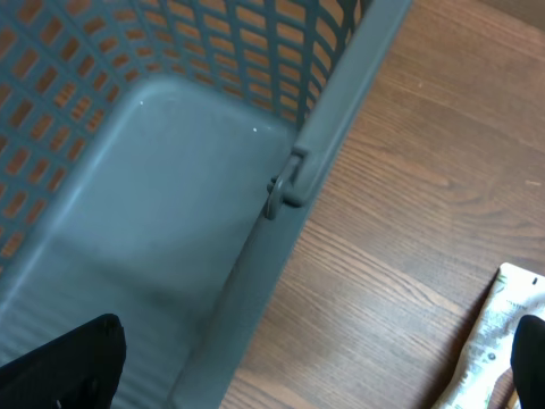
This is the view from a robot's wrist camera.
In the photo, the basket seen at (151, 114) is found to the left of the gripper.
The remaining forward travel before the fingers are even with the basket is 35.1 cm.
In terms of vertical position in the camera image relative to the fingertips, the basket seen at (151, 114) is further up.
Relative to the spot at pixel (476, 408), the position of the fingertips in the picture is higher.
